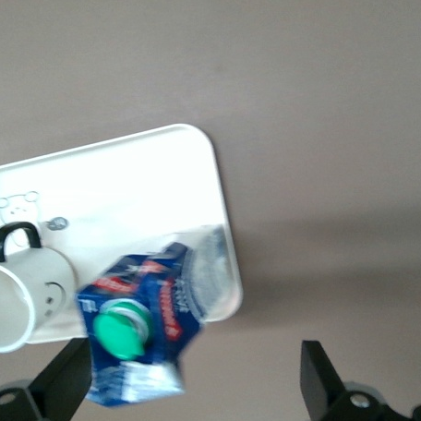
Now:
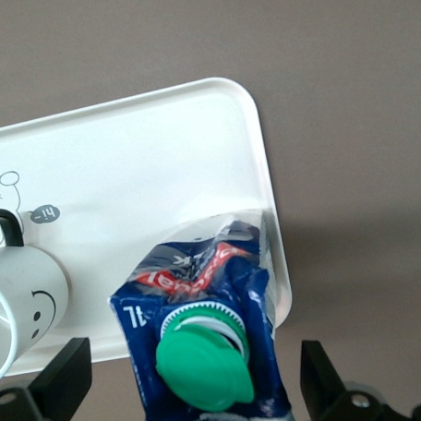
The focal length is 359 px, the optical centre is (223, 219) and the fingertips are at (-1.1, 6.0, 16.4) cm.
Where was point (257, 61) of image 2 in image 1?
[214, 109]
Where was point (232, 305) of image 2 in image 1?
[143, 302]
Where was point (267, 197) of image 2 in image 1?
[222, 214]
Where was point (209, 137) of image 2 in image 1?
[176, 168]
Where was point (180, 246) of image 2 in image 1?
[137, 257]
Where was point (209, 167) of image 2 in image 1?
[177, 191]
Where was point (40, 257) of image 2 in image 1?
[53, 256]
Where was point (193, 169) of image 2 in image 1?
[165, 192]
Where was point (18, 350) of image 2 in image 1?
[35, 325]
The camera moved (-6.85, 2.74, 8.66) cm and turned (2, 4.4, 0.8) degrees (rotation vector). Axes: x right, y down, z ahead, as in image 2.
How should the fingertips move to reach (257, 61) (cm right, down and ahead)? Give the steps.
Match in image 1: (214, 109)
Lens distortion: small
With the camera's turn undone = (214, 109) rotated by (-2, -4.4, -0.8) degrees = (185, 122)
Parallax in x = 185 − 257 = -72 px
Pixels from centre = 185 − 223 = -38 px
Depth = (focal length × move right − pixels from centre × move ahead) ÷ parallax = (359 × (-6.85) − (-38) × 8.66) ÷ (-72) = (-2459.15 − (-329.08)) ÷ (-72) = -2130.07 ÷ (-72) = 29.6 cm
Right of the camera = (x − centre x) × depth ÷ focal length = (257 − 223) × 29.6 ÷ 359 = 2.8 cm
Down from the camera = (y − centre y) × depth ÷ focal length = (61 − 219) × 29.6 ÷ 359 = -13.0 cm
From the fingertips = (right, down, depth) − fingertips = (2.8, -13.0, 29.6) − (-1.1, 6.0, 16.4) = (3.9, -19.0, 13.2) cm
Between the fingers? no
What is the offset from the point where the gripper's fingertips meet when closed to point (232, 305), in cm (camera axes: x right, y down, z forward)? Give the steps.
Match in image 1: (143, 302)
Lens distortion: small
With the camera's turn undone = (143, 302) rotated by (-2, -4.4, -0.8) degrees = (114, 319)
Parallax in x = 114 − 232 = -118 px
Pixels from centre = 114 − 223 = -109 px
Depth = (focal length × move right − pixels from centre × move ahead) ÷ parallax = (359 × (-6.85) − (-109) × 8.66) ÷ (-118) = (-2459.15 − (-943.94)) ÷ (-118) = -1515.21 ÷ (-118) = 12.8 cm
Right of the camera = (x − centre x) × depth ÷ focal length = (232 − 223) × 12.8 ÷ 359 = 0.3 cm
Down from the camera = (y − centre y) × depth ÷ focal length = (305 − 219) × 12.8 ÷ 359 = 3.1 cm
From the fingertips = (right, down, depth) − fingertips = (0.3, 3.1, 12.8) − (-1.1, 6.0, 16.4) = (1.4, -2.9, -3.6) cm
Between the fingers? no
